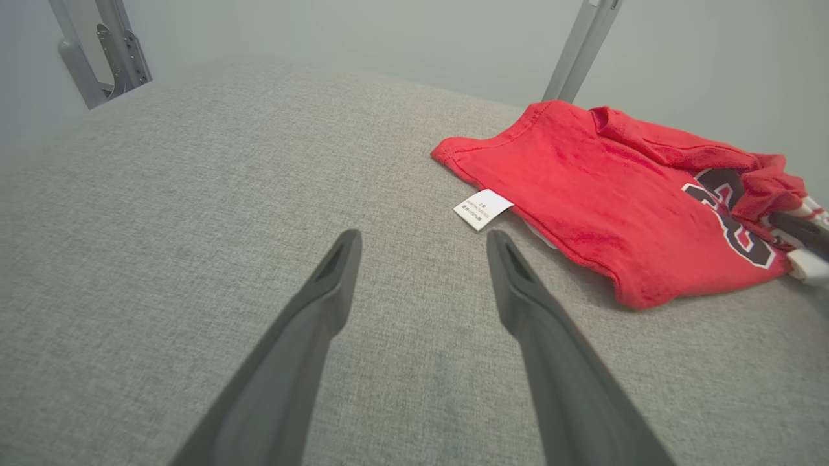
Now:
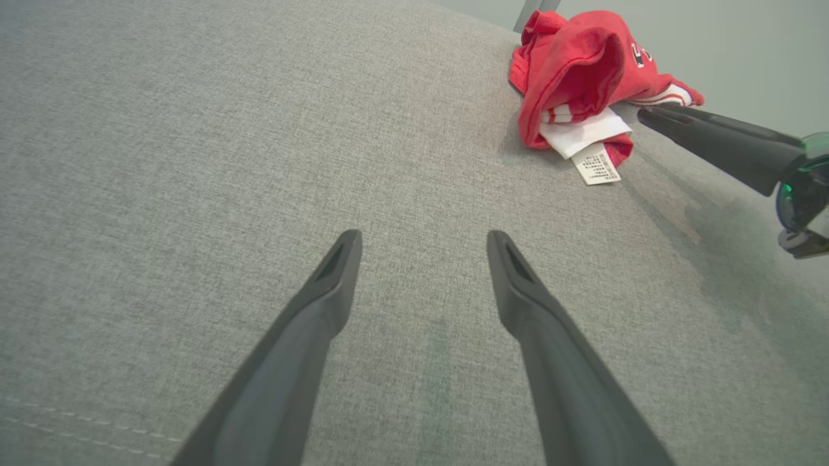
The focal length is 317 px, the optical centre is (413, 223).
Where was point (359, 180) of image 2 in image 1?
[406, 362]
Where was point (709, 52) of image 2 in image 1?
[755, 105]
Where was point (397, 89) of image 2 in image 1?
[440, 225]
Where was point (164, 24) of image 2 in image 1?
[204, 168]
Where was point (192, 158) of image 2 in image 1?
[227, 348]
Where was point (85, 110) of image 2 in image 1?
[120, 290]
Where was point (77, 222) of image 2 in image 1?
[106, 445]
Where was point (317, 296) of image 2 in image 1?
on the gripper
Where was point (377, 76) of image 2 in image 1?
[418, 209]
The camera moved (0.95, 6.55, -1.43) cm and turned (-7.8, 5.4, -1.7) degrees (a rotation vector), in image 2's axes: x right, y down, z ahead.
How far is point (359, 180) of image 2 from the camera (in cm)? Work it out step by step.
Same point in image 1: (406, 362)
Lens distortion: small
Without the rotation = (406, 362) rotated by (7.8, -5.4, 1.7) degrees = (374, 313)
Shift in y = 313 − 180 = 133 px
Pixels from centre = 313 − 223 = 90 px
Depth = (focal length × move down − pixels from centre × move ahead) ÷ shift = (317 × 6.55 − 90 × (-1.43)) ÷ 133 = (2076.35 − (-128.7)) ÷ 133 = 2205.05 ÷ 133 = 16.6 cm
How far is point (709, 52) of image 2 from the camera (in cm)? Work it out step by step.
Same point in image 1: (755, 105)
Lens distortion: too large to triangulate
Depth by eye ≈ 64.9 cm
